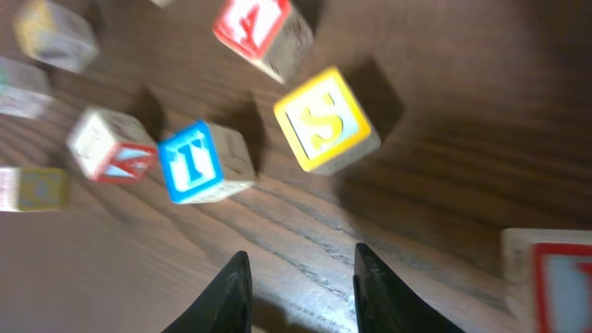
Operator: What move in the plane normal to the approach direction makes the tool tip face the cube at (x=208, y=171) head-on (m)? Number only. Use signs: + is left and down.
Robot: [0.037, -0.013]
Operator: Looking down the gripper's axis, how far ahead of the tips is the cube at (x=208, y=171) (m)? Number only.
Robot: 0.048
